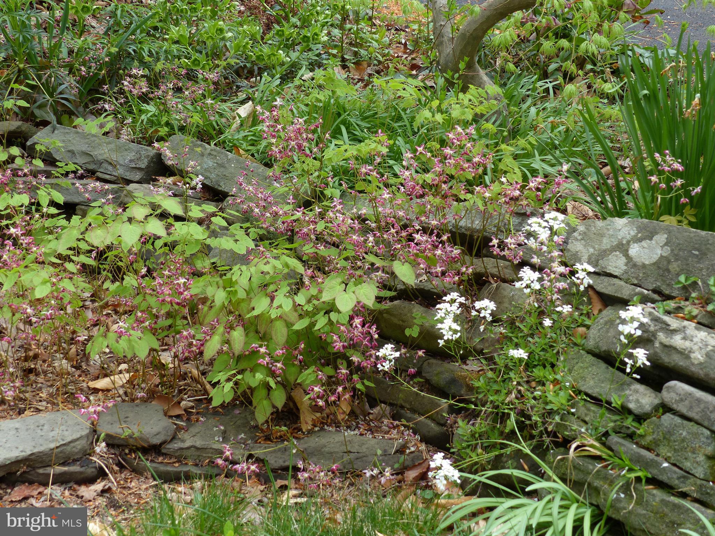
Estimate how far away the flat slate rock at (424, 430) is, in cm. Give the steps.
Opposite edges: (393, 414), (450, 442)
Real span ≈ 13.1 cm
Span in pixels = √((450 - 393)² + (442 - 414)²) = 64 px
Focal length ≈ 1220 px
Depth = focal length × real span / span in pixels = 1220 × 13.1 / 64 = 249.7 cm
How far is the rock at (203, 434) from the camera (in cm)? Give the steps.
Opposite edges: (172, 438), (255, 437)
Real span ≈ 18.9 cm
Span in pixels = √((255 - 172)² + (438 - 437)²) = 83 px
Depth = focal length × real span / span in pixels = 1220 × 18.9 / 83 = 277.8 cm
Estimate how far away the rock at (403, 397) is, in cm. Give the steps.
Opposite edges: (370, 380), (452, 412)
Real span ≈ 20.9 cm
Span in pixels = √((452 - 370)² + (412 - 380)²) = 88 px
Depth = focal length × real span / span in pixels = 1220 × 20.9 / 88 = 289.8 cm
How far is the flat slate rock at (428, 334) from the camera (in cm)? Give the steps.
Opposite edges: (375, 315), (496, 351)
Real span ≈ 26.9 cm
Span in pixels = √((496 - 375)² + (351 - 315)²) = 126 px
Depth = focal length × real span / span in pixels = 1220 × 26.9 / 126 = 260.5 cm
